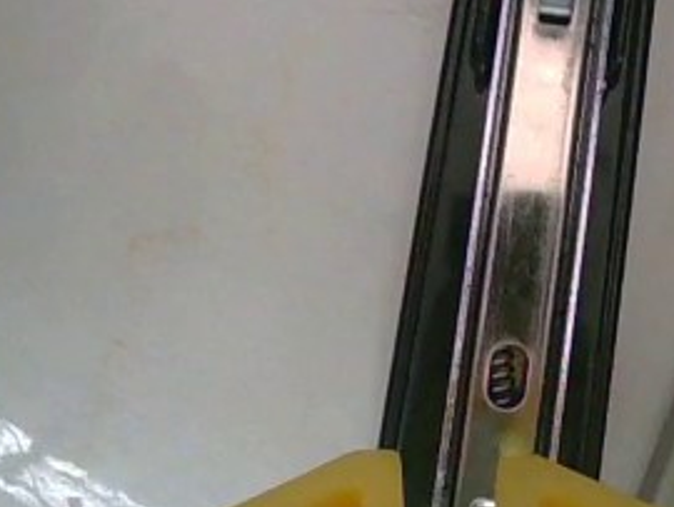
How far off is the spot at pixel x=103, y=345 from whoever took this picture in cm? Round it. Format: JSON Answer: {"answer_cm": 18}
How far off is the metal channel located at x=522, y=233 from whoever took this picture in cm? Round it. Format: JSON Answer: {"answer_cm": 13}
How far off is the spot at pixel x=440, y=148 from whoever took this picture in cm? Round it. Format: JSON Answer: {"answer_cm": 16}
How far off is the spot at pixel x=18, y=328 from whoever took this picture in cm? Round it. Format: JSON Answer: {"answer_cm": 18}
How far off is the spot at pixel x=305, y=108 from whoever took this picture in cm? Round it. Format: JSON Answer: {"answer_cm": 17}
